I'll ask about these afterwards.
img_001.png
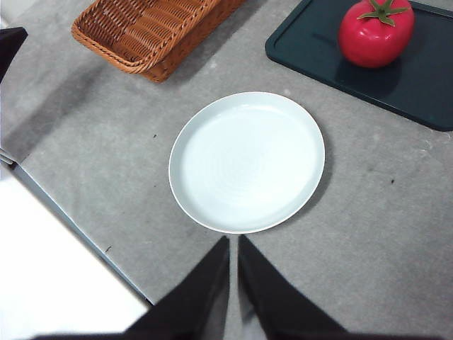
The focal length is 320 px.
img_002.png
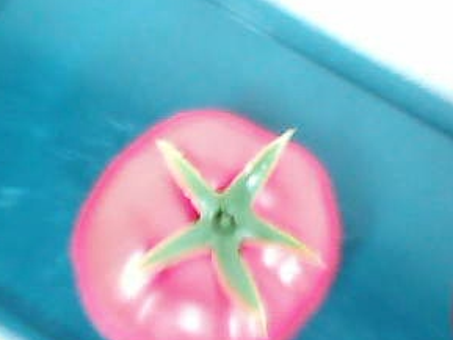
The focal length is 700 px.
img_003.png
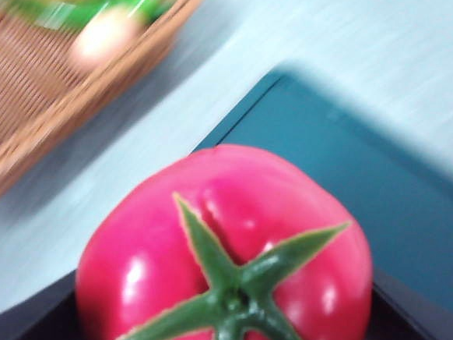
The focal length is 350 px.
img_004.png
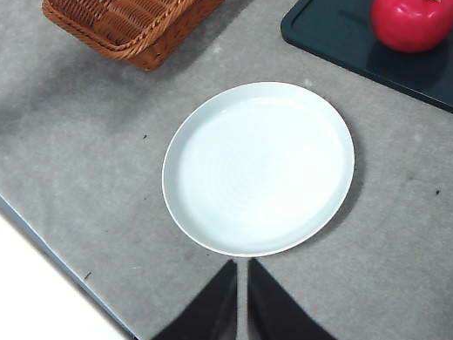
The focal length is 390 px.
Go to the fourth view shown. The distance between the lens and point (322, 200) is 0.350 m.
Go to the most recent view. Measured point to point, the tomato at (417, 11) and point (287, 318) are 0.347 m apart.
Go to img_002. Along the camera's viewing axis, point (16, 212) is 0.258 m out.
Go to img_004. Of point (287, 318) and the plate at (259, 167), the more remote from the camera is the plate at (259, 167).
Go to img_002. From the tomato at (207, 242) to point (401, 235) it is 0.097 m.
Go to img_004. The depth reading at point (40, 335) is 0.373 m.
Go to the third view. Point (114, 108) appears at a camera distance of 0.325 m.
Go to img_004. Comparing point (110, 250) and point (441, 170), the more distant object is point (110, 250).
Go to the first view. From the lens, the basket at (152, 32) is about 0.528 m away.
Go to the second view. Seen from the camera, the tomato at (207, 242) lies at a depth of 0.193 m.
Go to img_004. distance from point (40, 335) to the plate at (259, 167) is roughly 0.260 m
